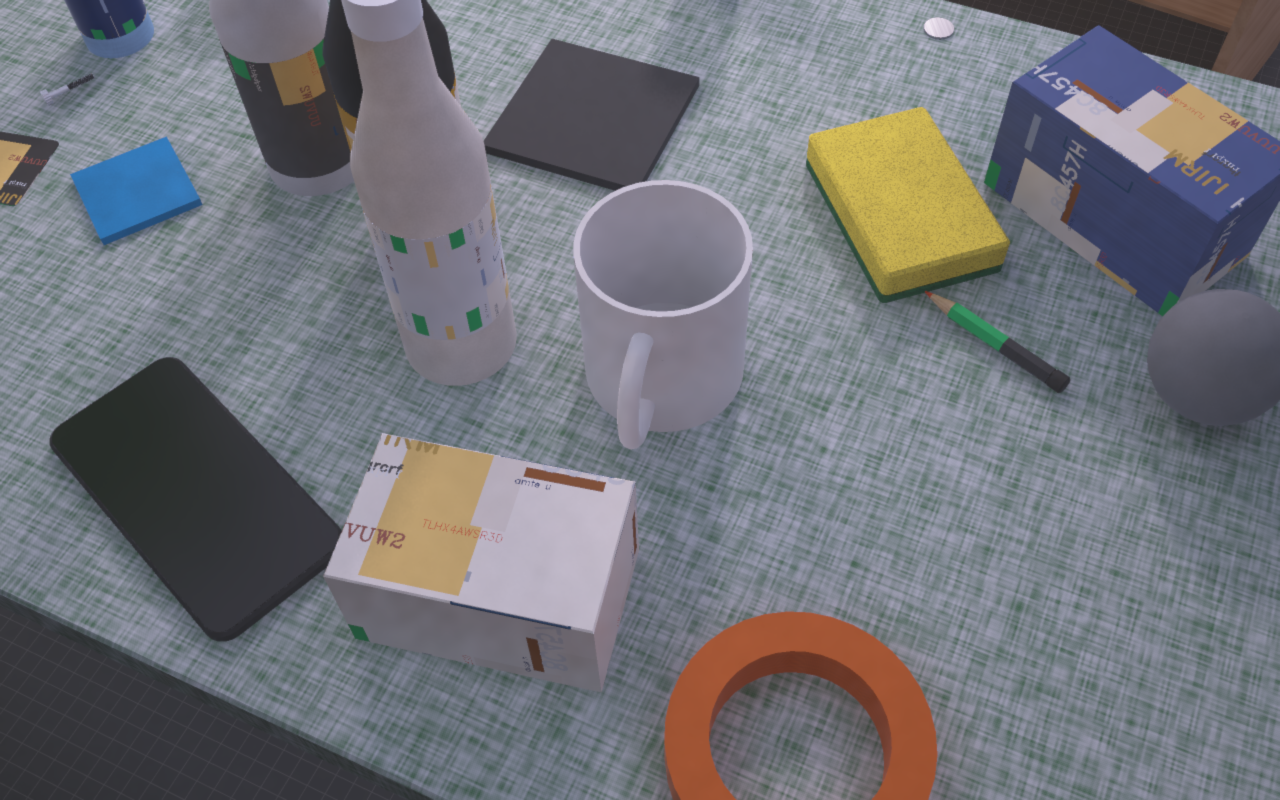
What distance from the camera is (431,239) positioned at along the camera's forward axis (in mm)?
573

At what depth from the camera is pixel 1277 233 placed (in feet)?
2.338

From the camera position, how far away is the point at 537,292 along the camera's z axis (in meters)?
0.701

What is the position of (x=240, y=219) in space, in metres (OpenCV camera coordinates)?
(-0.230, -0.104, 0.737)

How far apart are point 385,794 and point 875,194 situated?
2.520 ft

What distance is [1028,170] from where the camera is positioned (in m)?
0.702

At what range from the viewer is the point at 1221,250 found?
655 mm

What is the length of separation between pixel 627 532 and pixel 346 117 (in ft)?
0.810

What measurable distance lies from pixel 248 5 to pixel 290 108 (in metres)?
0.063

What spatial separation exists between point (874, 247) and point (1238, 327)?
182 mm

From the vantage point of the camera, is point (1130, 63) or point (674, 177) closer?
point (1130, 63)

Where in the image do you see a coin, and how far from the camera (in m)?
[938,28], 0.811 m

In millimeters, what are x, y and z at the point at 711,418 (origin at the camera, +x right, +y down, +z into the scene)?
(36, 9, 652)

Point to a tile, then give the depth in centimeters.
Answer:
[135,190], 74.4 centimeters

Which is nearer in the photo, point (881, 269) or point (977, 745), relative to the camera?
point (977, 745)

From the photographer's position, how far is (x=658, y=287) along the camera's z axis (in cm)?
67.9

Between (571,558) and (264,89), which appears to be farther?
(264,89)

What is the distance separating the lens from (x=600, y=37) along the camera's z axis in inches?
32.17

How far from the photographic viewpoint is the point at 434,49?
60.0 centimetres
